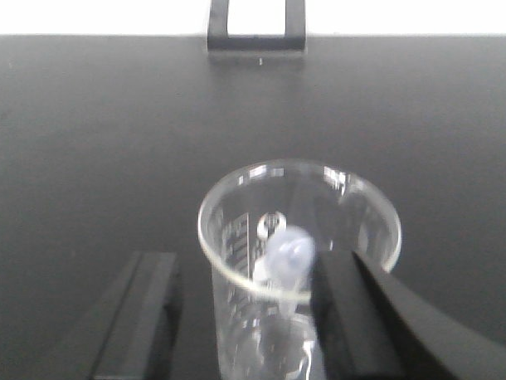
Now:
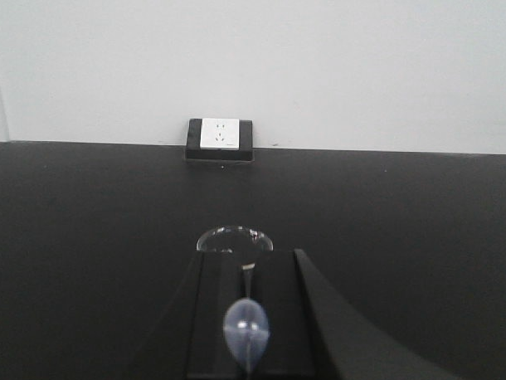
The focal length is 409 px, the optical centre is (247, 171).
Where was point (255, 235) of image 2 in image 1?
[343, 184]
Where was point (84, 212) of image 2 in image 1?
[46, 131]
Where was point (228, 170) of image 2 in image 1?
[269, 67]
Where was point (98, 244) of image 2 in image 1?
[55, 184]
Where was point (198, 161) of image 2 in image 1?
[225, 55]
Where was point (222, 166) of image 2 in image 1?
[260, 61]
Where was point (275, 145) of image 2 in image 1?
[337, 33]
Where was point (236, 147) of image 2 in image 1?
[281, 32]
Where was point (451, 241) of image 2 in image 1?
out of view
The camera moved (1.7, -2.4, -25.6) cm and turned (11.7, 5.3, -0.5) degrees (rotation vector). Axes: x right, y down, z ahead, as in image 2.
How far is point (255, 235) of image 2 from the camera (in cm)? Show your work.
In image 1: (343, 184)
Lens distortion: small
With the camera's turn undone = (343, 184) rotated by (-11.7, -5.3, 0.5) degrees = (305, 269)
Parallax in x = 305 - 255 = 50 px
Pixels from centre = 305 - 247 = 58 px
Depth = (focal length * move right - pixels from centre * move ahead) / parallax = (409 * 1.7 - 58 * (-25.6)) / 50 = (695.3 - (-1484.8)) / 50 = 2180.1 / 50 = 43.6 cm
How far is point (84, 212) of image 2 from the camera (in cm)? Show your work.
In image 1: (46, 131)
Lens distortion: small
With the camera's turn undone = (46, 131) rotated by (-11.7, -5.3, 0.5) degrees = (-4, 213)
Parallax in x = -4 - 84 = -88 px
Pixels from centre = -4 - 247 = -251 px
Depth = (focal length * move right - pixels from centre * move ahead) / parallax = (409 * 1.7 - (-251) * (-25.6)) / (-88) = (695.3 - 6425.6) / (-88) = -5730.3 / (-88) = 65.1 cm
